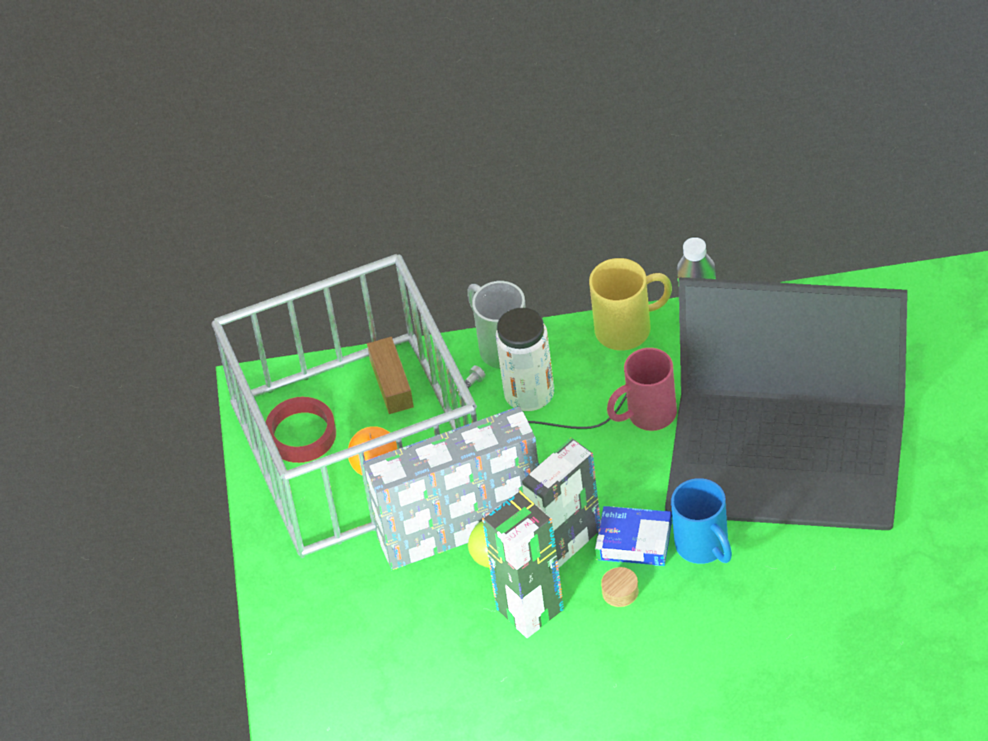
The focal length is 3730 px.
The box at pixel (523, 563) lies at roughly 4.73 m from the camera.
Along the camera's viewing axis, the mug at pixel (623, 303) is 5.05 m out.
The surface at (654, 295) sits 6.16 m from the camera.
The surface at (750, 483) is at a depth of 4.95 m.
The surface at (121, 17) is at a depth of 6.66 m.
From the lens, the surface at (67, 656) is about 5.81 m away.
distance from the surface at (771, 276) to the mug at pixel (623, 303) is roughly 1.15 m
